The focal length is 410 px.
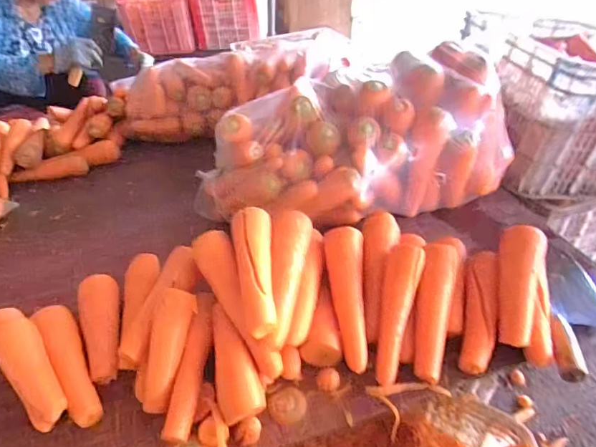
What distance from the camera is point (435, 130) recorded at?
67.3 cm

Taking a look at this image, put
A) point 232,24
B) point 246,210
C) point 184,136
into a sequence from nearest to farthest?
point 246,210 → point 184,136 → point 232,24

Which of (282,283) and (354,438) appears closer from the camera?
(282,283)

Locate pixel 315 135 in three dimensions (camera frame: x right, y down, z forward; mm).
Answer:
(28, -142, 671)

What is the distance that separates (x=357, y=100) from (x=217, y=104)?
0.431 metres

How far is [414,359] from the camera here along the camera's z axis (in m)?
0.540

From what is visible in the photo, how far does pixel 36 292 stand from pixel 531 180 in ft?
3.078

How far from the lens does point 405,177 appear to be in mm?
719

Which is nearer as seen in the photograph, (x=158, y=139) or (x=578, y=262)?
(x=578, y=262)

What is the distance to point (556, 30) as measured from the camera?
112.1cm

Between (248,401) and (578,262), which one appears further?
(578,262)

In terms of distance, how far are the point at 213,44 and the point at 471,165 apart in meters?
1.654

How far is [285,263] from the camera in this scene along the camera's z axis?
54.4 centimetres

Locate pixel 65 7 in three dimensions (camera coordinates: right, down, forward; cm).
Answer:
(-79.5, -73.7, 141.1)

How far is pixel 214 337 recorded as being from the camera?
0.529 metres

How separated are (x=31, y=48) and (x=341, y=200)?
1297 mm

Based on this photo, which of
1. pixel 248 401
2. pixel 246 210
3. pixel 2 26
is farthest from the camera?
pixel 2 26

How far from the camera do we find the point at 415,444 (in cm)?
60.7

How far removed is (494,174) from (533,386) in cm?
47.5

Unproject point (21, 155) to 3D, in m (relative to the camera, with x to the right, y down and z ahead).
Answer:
(-0.616, -0.151, 0.914)

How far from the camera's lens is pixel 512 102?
2.849 feet

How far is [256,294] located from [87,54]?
111.3 centimetres

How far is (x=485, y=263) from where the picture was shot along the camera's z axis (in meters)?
0.622
